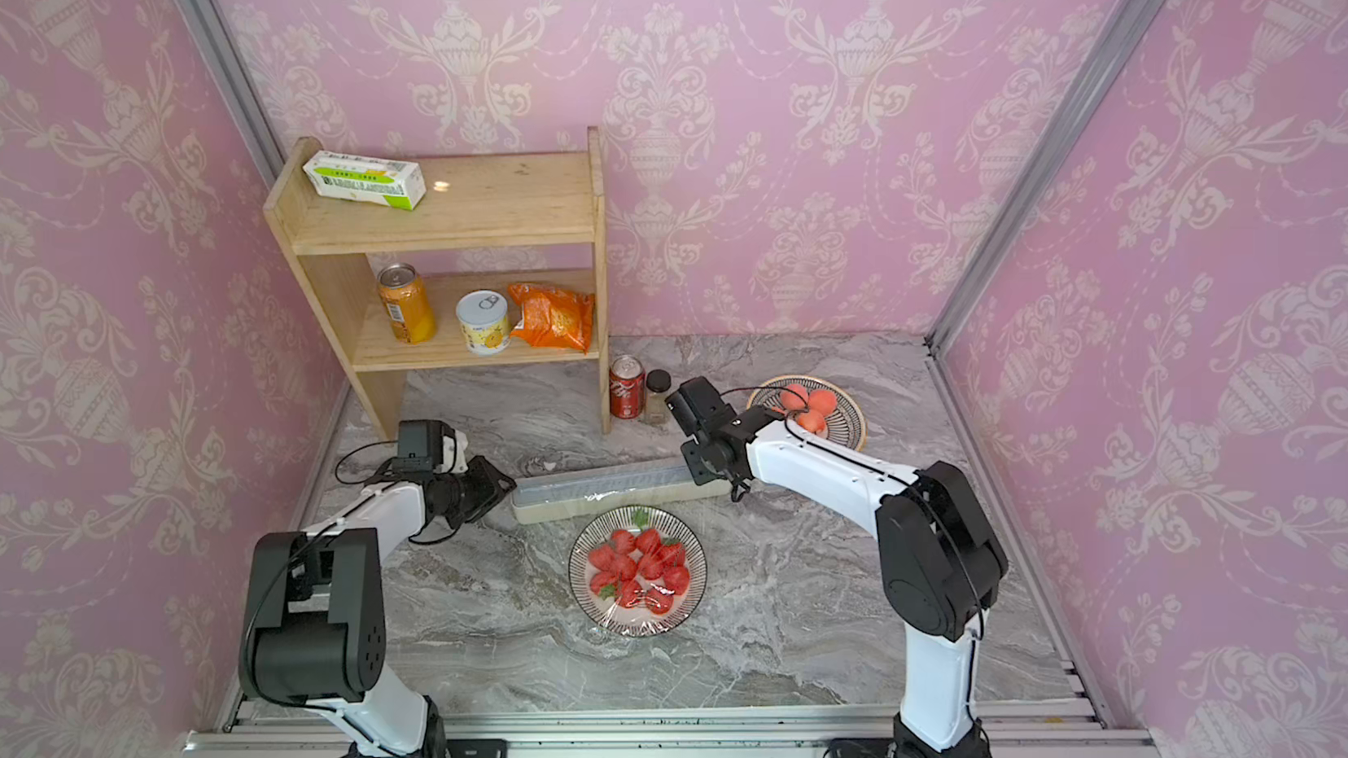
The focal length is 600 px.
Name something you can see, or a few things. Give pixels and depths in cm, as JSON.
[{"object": "orange drink can", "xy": [408, 300], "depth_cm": 85.5}, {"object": "white yellow cup container", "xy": [485, 319], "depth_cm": 88.0}, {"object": "wooden two-tier shelf", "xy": [330, 240], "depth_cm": 74.5}, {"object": "orange snack bag", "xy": [549, 318], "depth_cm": 89.8}]
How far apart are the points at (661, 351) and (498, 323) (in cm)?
42.8
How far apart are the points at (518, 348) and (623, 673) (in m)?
0.489
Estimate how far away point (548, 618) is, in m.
0.879
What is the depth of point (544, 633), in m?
0.866
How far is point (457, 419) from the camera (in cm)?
111.1
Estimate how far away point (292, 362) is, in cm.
102.7
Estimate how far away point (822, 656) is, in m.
0.846
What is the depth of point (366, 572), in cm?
48.6
